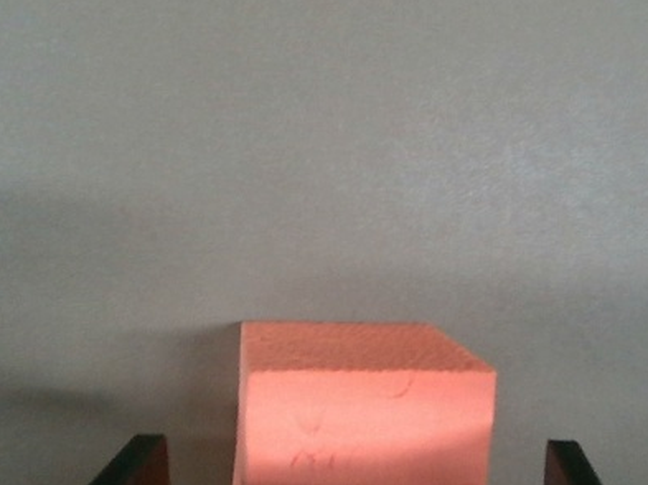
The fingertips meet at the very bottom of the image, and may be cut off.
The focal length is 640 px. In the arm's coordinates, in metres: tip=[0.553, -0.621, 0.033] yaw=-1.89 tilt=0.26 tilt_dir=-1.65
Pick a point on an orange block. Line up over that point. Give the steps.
Orange block: pixel (363, 467)
Spot straight below the gripper: (357, 476)
Error right in the image ≈ -0.003 m
Error up in the image ≈ 0.011 m
Image right, in the arm's axes = (cos(yaw), sin(yaw)) = (cos(-1.89), sin(-1.89)) = (-0.314, -0.949)
Image up, in the arm's axes = (-sin(yaw), cos(yaw)) = (0.949, -0.314)
Move = error right * image right + error up * image up = -0.003 * (-0.314, -0.949) + 0.011 * (0.949, -0.314) = (0.011, -0.001) m
Target = tip + move = (0.553, -0.621) + (0.011, -0.001) = (0.564, -0.622) m
Distance to move = sqrt(0.011^2 + (-0.001)^2) = 0.011 m
Lined up to begin with (within 0.02 m)? 0.011 < 0.02, so yes
